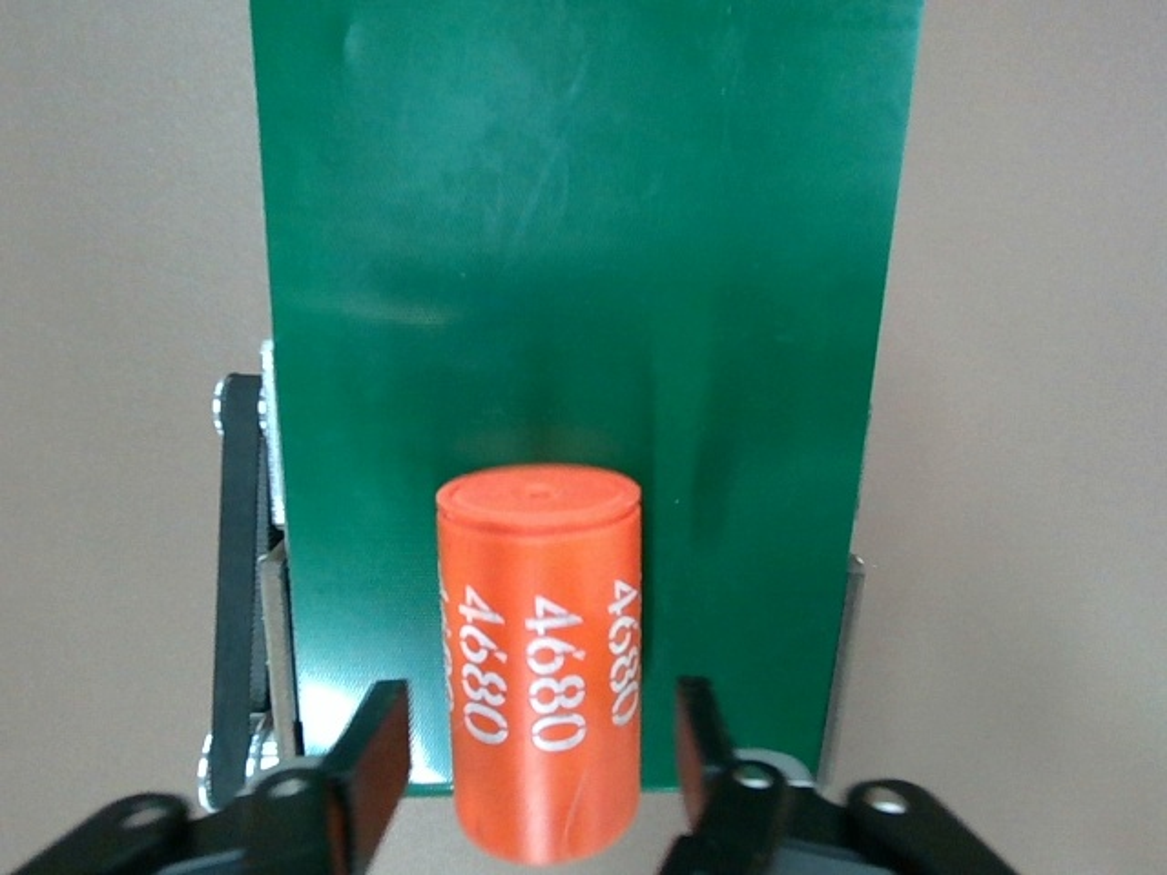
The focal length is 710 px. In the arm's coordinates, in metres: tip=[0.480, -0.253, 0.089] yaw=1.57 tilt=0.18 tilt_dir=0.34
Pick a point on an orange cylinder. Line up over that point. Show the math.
Orange cylinder: pixel (537, 538)
Spot straight below the gripper: (544, 712)
Offset right in the image: about 0.000 m
Offset up in the image: about 0.054 m
Image right, in the arm's axes = (cos(yaw), sin(yaw)) = (cos(1.57), sin(1.57)) = (0.001, 1.000)
Image up, in the arm's axes = (-sin(yaw), cos(yaw)) = (-1.000, 0.001)
Move = offset right * image right + offset up * image up = 0.000 * (0.001, 1.000) + 0.054 * (-1.000, 0.001) = (-0.054, 0.000) m
Goal = tip + move = (0.480, -0.253) + (-0.054, 0.000) = (0.426, -0.253) m
Distance to move = sqrt((-0.054)^2 + 0.000^2) = 0.054 m
Already lined up (within 0.02 m)? 0.054 >= 0.02, so no
